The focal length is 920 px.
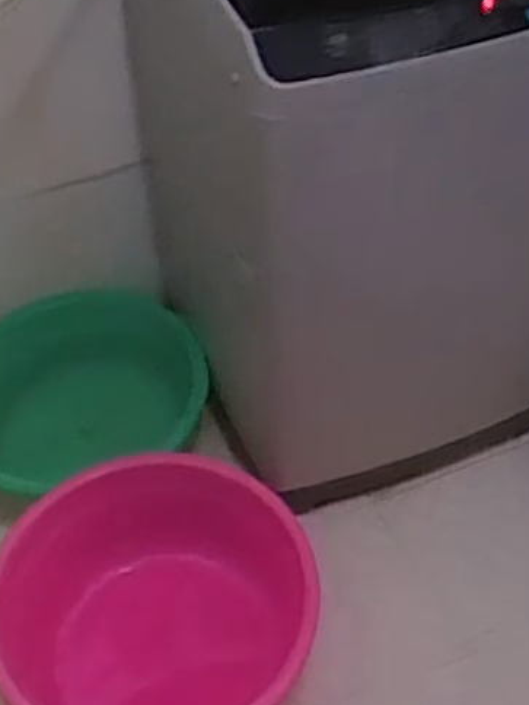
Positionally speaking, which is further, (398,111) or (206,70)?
(206,70)

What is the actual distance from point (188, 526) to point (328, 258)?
51.8cm

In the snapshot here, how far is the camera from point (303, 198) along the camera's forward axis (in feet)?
3.891

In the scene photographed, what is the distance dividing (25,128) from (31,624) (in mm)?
822

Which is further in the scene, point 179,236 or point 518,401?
point 179,236

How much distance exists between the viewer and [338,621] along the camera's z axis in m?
1.520

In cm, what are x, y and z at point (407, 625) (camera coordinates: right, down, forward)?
(23.9, 46.0, 153.9)

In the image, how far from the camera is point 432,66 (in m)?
1.065

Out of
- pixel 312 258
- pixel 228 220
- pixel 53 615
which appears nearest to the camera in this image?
pixel 312 258

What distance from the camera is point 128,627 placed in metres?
1.522

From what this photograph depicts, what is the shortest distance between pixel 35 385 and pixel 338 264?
0.634 metres

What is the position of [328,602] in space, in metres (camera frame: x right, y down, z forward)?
(0.107, 0.419, 1.525)

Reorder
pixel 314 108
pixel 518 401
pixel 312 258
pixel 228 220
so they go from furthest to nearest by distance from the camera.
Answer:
pixel 228 220 > pixel 518 401 > pixel 312 258 > pixel 314 108

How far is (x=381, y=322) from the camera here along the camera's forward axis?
139.4 cm

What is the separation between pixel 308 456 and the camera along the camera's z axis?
5.057ft

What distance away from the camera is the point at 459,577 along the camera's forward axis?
1593mm

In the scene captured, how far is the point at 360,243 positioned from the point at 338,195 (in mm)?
98

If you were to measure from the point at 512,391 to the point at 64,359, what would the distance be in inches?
31.33

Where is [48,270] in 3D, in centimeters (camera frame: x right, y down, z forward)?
(-42.7, -16.2, 179.7)

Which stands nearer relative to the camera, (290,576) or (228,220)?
(290,576)

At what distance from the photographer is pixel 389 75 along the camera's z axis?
1.052 metres

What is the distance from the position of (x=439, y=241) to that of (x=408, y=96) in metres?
0.270

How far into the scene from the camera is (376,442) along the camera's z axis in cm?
157.4
